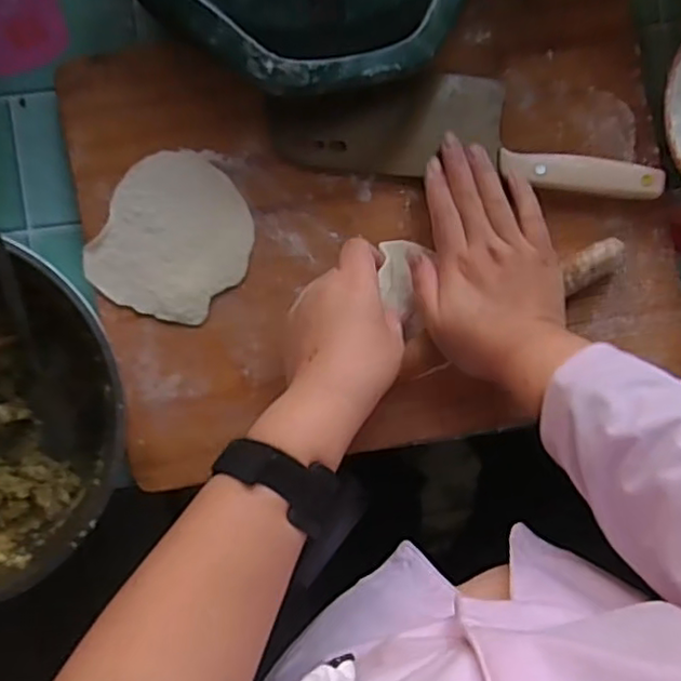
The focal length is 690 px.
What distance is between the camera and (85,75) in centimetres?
51.0

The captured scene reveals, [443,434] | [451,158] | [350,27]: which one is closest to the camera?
[350,27]

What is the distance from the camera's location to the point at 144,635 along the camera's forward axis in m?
0.310

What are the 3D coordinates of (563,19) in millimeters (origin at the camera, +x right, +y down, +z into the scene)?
(167, -240, 512)

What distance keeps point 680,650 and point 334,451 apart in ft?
0.705

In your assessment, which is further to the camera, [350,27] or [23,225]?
[23,225]

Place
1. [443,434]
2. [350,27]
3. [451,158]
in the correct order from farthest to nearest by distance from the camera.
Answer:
[443,434]
[451,158]
[350,27]

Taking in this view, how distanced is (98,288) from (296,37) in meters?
0.225

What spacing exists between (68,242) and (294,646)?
1.128 feet

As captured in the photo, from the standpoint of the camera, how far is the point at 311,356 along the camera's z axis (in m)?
0.419

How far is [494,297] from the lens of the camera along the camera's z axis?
1.492 ft

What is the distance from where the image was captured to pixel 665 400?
368 mm

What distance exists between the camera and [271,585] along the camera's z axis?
0.352 metres

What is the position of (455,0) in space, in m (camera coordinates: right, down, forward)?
(0.073, -0.215, 0.436)

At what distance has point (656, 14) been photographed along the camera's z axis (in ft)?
1.727

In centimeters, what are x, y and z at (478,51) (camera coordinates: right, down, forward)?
(10.2, -21.4, 50.9)

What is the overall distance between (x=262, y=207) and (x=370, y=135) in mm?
95

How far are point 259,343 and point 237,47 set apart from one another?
203mm

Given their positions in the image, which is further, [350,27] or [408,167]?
[408,167]

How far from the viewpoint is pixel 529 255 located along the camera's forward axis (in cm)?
46.4

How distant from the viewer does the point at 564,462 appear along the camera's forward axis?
0.401 m

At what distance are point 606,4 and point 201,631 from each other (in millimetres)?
505

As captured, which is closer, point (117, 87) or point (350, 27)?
point (350, 27)
